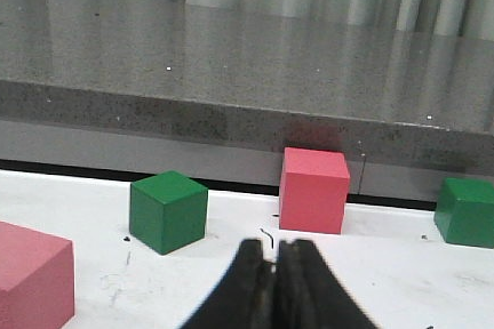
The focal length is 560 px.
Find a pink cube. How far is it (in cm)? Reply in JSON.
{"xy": [313, 191], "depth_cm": 51.3}
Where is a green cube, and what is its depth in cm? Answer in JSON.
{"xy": [470, 213], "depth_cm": 52.8}
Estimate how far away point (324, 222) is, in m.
0.527
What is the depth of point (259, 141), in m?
0.572
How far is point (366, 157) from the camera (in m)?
0.578
